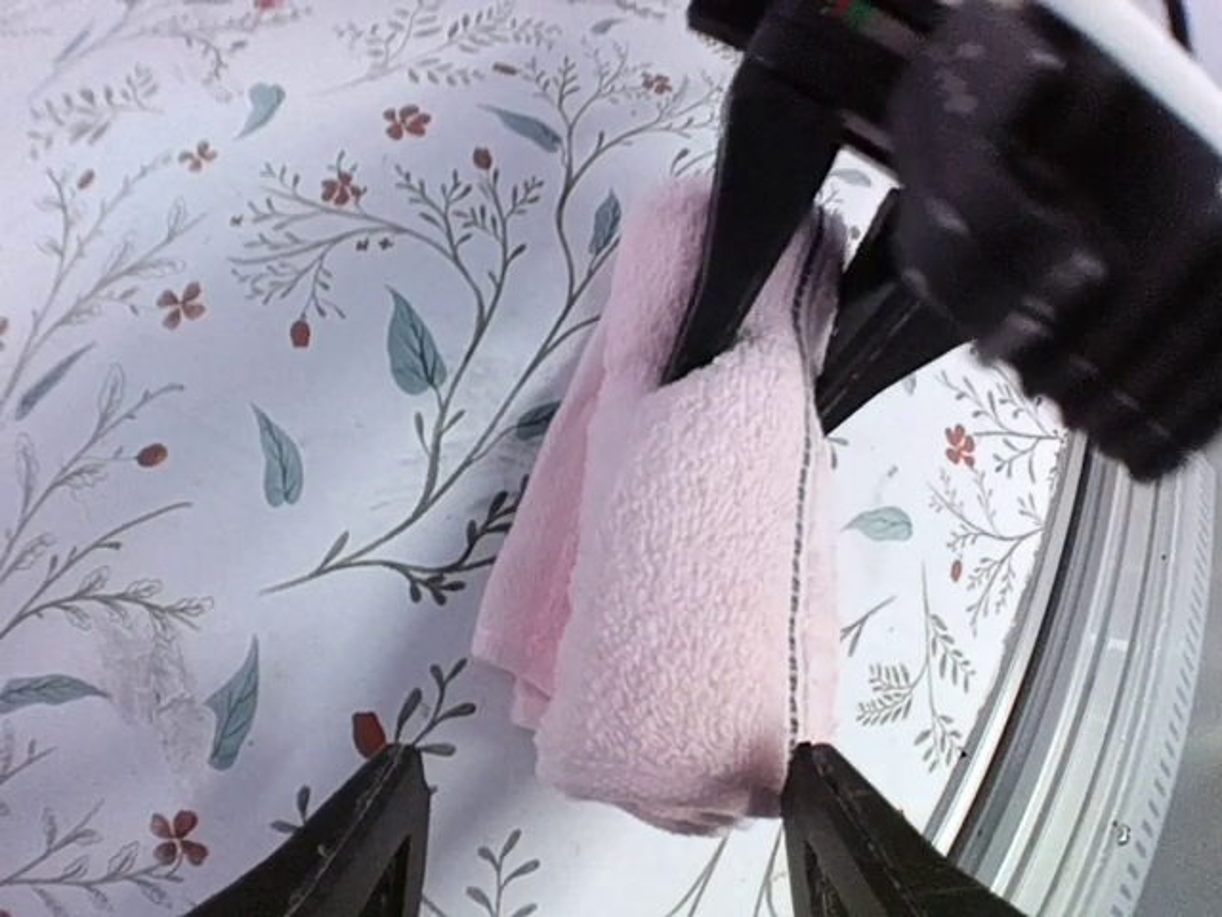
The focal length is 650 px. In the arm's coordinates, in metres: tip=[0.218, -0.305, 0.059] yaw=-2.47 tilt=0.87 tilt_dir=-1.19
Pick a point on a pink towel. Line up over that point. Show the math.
Pink towel: pixel (659, 621)
Going straight down, the gripper lands at: (607, 778)
Error right in the image ≈ 0.009 m
Error up in the image ≈ 0.025 m
Image right, in the arm's axes = (cos(yaw), sin(yaw)) = (cos(-2.47), sin(-2.47)) = (-0.783, -0.622)
Image up, in the arm's axes = (-sin(yaw), cos(yaw)) = (0.622, -0.783)
Move = error right × image right + error up × image up = 0.009 × (-0.783, -0.622) + 0.025 × (0.622, -0.783) = (0.009, -0.025) m
New position = tip + move = (0.218, -0.305) + (0.009, -0.025) = (0.227, -0.330) m
Length of the move = √(0.009² + (-0.025)²) = 0.027 m
Lined up before the move (within 0.02 m)? 0.027 ≥ 0.02, so no
